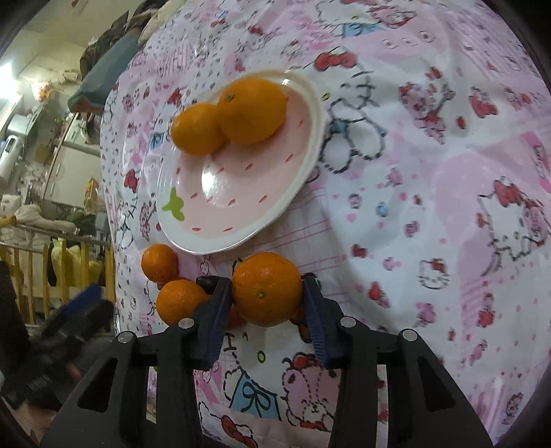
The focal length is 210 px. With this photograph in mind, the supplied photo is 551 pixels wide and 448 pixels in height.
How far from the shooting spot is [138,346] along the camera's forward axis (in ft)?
0.209

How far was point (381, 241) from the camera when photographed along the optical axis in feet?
0.353

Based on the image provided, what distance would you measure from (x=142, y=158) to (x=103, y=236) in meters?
1.868

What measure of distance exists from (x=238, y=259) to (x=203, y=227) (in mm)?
45

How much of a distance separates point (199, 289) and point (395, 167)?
0.162m

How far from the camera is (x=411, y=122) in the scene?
0.114 m

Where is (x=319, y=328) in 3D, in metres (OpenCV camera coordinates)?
(0.021, 0.040, 0.078)

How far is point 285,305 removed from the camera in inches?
4.14

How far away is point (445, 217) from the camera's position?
0.091 metres

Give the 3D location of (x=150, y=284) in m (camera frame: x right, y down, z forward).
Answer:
(-0.142, 0.067, 0.225)

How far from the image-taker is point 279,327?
142mm

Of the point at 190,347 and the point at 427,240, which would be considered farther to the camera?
the point at 427,240

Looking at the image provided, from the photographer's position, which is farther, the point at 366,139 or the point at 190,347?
the point at 366,139

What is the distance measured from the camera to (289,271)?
11.1cm

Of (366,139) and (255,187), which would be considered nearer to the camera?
(366,139)

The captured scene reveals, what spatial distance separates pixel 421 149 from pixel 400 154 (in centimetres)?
2.2

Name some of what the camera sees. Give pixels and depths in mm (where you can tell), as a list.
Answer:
- pink plate (220, 246): 151 mm
- dark fruit (207, 281): 171 mm
- bedspread (430, 172): 104 mm
- wooden rail (41, 276)

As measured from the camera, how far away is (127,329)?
0.785 ft
